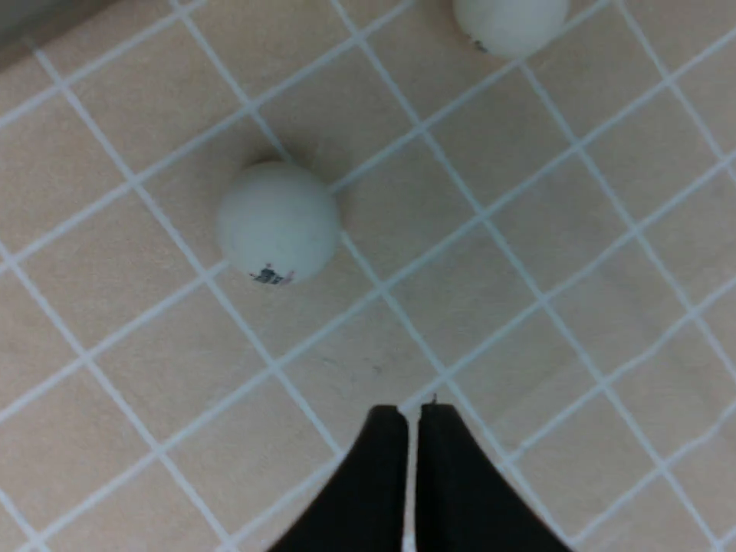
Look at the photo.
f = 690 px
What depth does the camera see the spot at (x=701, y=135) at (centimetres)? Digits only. 27.1
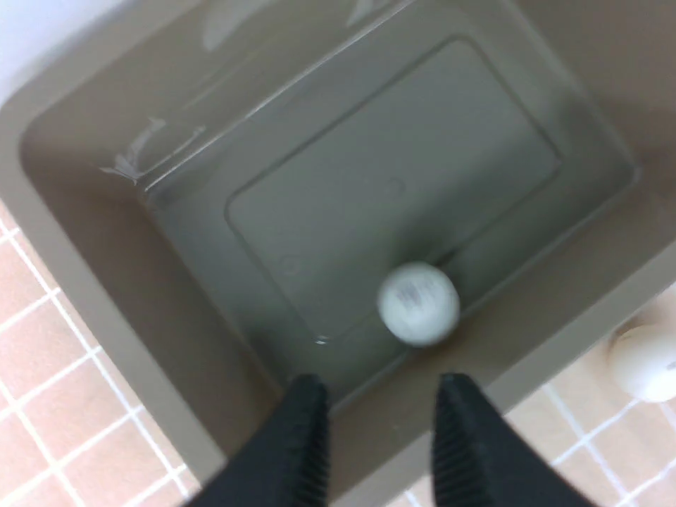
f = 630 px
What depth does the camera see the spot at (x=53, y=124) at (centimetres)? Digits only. 27.4
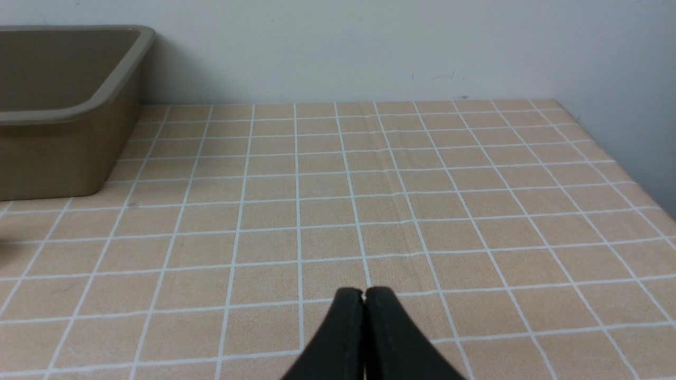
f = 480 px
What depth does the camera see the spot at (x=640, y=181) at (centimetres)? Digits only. 68.2
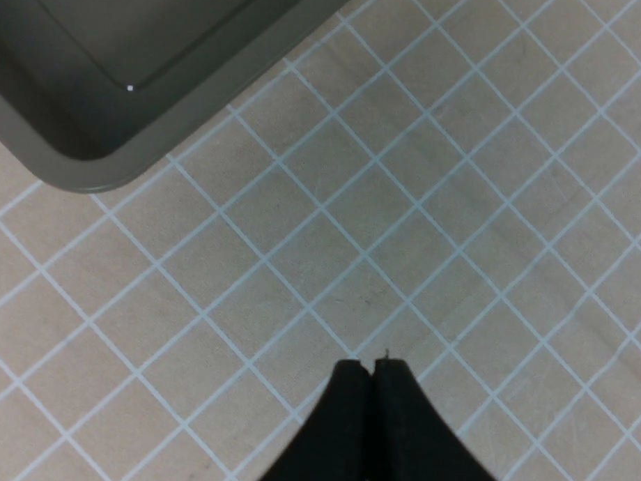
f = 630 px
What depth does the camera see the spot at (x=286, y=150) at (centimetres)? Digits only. 39.3
